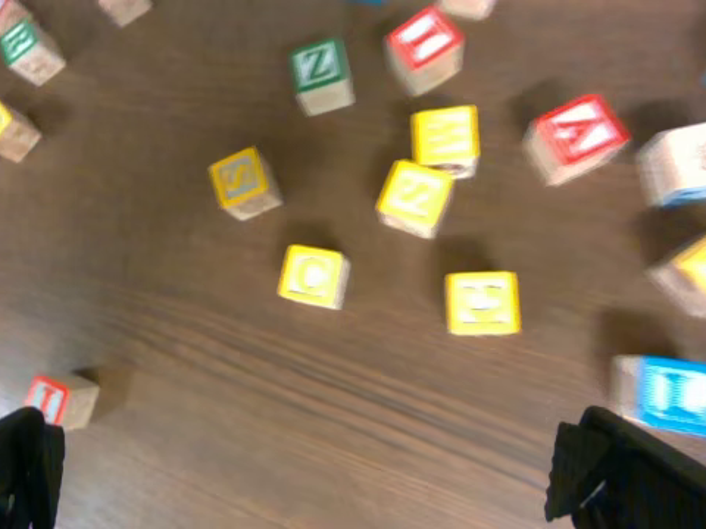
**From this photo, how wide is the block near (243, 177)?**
about 3.7cm

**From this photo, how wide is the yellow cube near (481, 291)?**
about 3.4cm

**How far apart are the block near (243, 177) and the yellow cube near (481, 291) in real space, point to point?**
about 15.1cm

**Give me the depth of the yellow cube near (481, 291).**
about 24.2cm

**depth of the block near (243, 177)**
about 29.3cm

